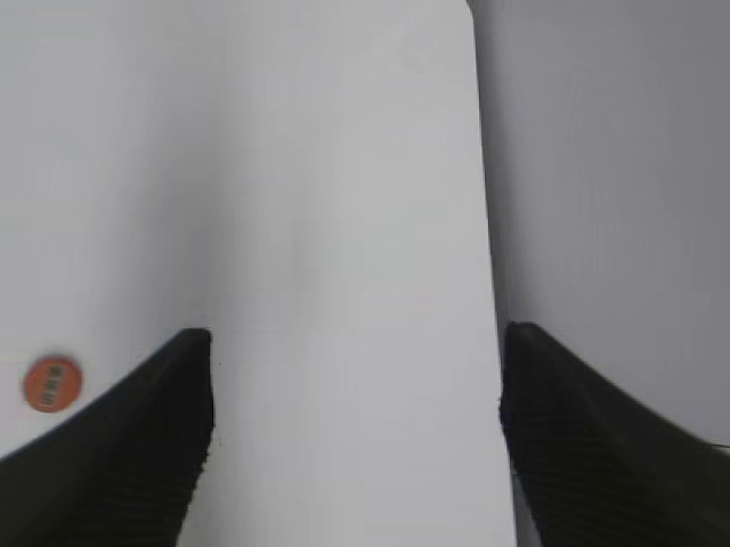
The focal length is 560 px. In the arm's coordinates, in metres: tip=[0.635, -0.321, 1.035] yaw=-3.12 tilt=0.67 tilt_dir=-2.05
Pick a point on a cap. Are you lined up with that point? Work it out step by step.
Cap: at (51, 384)
Spot straight below the gripper: (218, 350)
Error right in the image ~ -0.085 m
Error up in the image ~ -0.016 m
Image right, in the arm's axes = (cos(yaw), sin(yaw)) = (cos(-3.12), sin(-3.12)) = (-1.000, -0.022)
Image up, in the arm's axes = (-sin(yaw), cos(yaw)) = (0.022, -1.000)
Move = error right * image right + error up * image up = -0.085 * (-1.000, -0.022) + (-0.016) * (0.022, -1.000) = (0.085, 0.018) m
Target = tip + move = (0.635, -0.321) + (0.085, 0.018) = (0.720, -0.303) m
Distance to move = sqrt(0.085**2 + 0.018**2) = 0.087 m
Lined up (within 0.02 m)? 0.087 >= 0.02, so no
